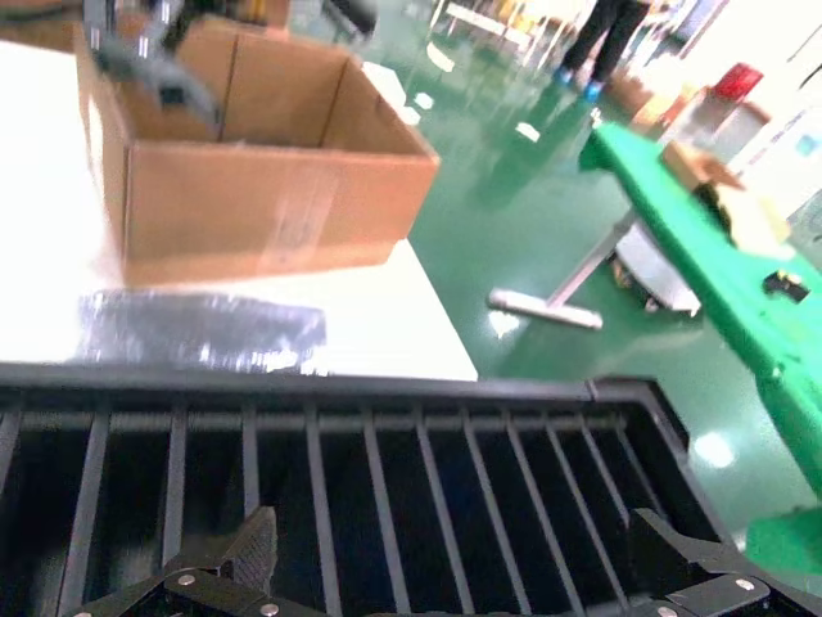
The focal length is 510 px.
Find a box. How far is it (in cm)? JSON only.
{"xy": [312, 179], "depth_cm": 47.6}
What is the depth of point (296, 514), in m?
0.327
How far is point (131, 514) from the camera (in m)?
0.338
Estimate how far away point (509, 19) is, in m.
4.299
